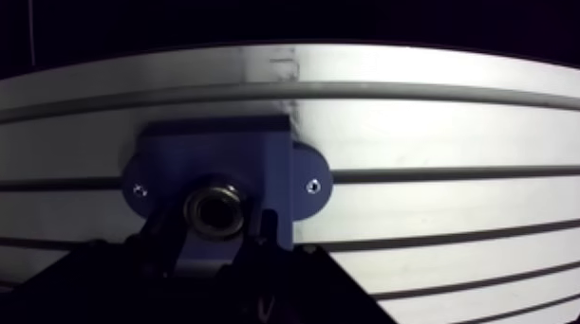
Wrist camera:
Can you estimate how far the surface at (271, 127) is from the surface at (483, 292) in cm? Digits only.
22.4
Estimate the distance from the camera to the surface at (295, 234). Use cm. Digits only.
21.9
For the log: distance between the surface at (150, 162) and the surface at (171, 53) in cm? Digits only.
5.6
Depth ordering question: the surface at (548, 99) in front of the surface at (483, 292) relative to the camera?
yes
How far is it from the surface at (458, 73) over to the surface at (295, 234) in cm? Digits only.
13.4
